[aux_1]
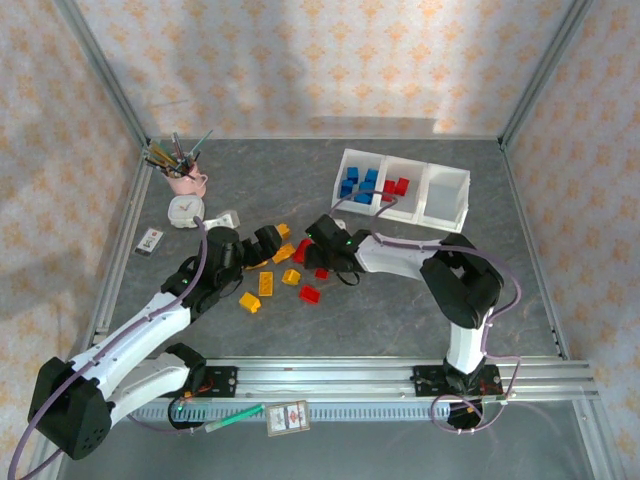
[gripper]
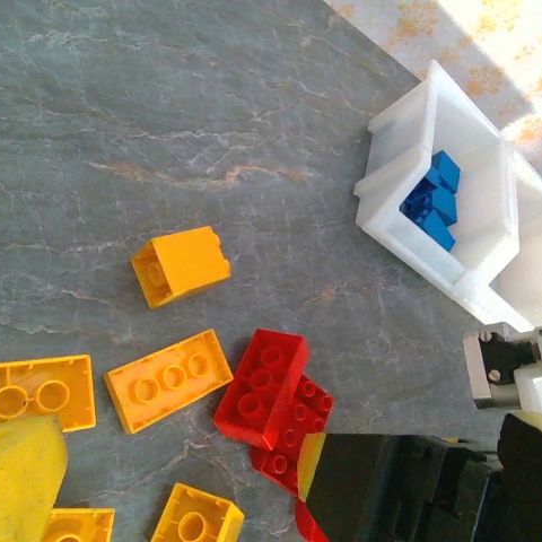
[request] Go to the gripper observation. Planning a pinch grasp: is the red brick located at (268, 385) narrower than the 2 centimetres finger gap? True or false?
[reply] false
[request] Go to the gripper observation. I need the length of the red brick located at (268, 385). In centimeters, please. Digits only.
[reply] 6.5
